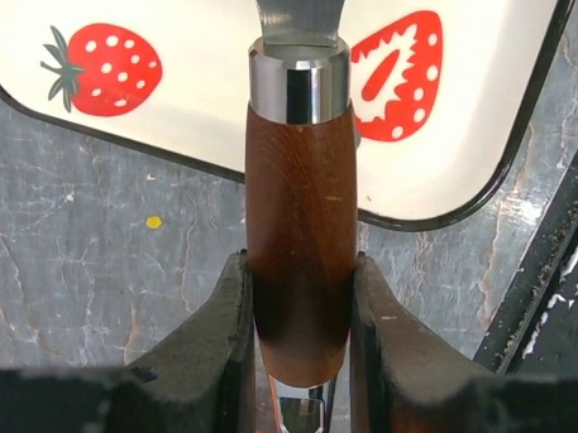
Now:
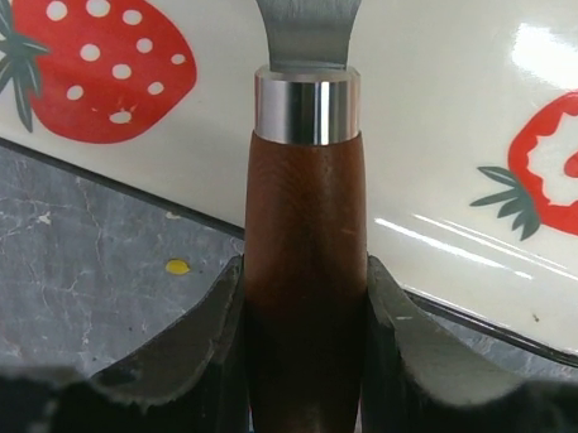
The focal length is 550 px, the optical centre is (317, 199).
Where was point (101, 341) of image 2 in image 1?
[100, 310]
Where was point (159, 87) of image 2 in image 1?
[142, 83]
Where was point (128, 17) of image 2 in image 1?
[127, 44]
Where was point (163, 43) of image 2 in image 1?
[145, 56]
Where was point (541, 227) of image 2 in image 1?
[362, 139]
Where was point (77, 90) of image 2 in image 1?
[98, 90]
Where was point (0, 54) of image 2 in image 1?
[57, 76]
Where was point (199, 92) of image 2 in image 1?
[164, 83]
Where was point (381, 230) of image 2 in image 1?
hidden
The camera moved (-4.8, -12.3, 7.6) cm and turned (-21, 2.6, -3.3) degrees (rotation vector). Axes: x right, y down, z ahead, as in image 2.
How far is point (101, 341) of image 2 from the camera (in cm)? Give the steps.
Same point in image 1: (100, 310)
Lens distortion: small
Corrected for the turn = (100, 310) rotated by (21, -2.6, 3.3) degrees = (71, 93)
Disparity in y = 93 - 341 = -248 px
Pixels from centre = 93 - 199 = -106 px
Depth = (focal length * move down - pixels from centre * move ahead) / disparity = (550 * (-12.3) - (-106) * 7.6) / (-248) = (-6765 - (-805.6)) / (-248) = -5959.4 / (-248) = 24.0 cm
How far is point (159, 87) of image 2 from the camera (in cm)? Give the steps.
Same point in image 1: (142, 83)
Lens distortion: small
Corrected for the turn = (142, 83) rotated by (21, -2.6, 3.3) degrees = (96, -175)
Disparity in y = -175 - 87 = -262 px
Pixels from centre = -175 - 199 = -374 px
Depth = (focal length * move down - pixels from centre * move ahead) / disparity = (550 * (-12.3) - (-374) * 7.6) / (-262) = (-6765 - (-2842.4)) / (-262) = -3922.6 / (-262) = 15.0 cm
